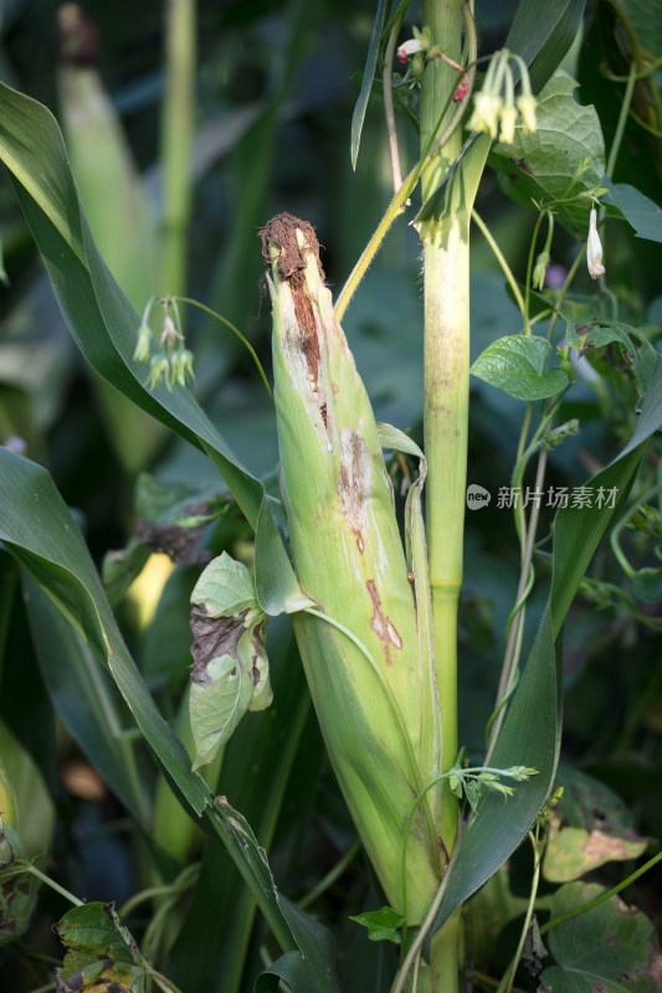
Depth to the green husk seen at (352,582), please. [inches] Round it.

~17 inches

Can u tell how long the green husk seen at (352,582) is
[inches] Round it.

~10 inches

